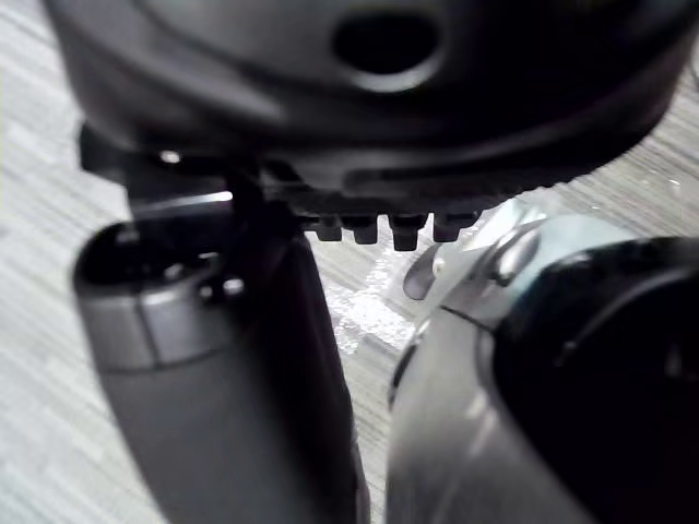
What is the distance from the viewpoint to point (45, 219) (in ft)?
2.20

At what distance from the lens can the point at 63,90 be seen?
0.64 meters

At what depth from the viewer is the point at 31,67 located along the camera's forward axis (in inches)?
25.01

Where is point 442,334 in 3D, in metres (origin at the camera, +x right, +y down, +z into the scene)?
(0.040, 0.031, 0.152)

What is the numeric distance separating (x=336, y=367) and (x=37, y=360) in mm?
962

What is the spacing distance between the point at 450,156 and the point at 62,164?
0.87m

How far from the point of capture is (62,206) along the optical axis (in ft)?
2.18

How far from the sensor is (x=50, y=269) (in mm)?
688

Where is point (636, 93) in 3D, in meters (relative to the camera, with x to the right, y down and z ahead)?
(0.044, -0.027, 0.050)

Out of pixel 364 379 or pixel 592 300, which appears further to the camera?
pixel 364 379

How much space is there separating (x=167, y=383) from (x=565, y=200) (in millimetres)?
611

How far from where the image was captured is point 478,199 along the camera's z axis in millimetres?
72

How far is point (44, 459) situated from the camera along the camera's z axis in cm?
75.1

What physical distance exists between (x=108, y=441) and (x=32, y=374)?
0.742 feet

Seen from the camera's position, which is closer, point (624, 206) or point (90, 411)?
point (624, 206)

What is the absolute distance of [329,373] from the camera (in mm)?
73

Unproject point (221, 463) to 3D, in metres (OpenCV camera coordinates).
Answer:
(-0.021, 0.031, 0.052)

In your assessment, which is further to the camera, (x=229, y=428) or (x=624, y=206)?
(x=624, y=206)

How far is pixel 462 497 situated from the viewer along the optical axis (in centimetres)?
9.4

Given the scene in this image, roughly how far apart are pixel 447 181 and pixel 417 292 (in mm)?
553

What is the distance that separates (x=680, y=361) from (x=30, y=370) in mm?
1052

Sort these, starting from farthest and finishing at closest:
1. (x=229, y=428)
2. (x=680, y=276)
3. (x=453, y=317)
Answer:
(x=453, y=317)
(x=680, y=276)
(x=229, y=428)

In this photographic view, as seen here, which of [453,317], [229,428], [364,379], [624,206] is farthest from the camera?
[364,379]
